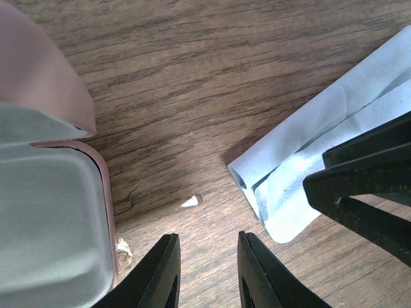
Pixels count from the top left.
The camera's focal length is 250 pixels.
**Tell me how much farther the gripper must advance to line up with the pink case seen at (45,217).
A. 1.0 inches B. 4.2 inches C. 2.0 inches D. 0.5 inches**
D.

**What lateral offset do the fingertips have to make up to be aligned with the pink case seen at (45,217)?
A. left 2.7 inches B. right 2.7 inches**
A.

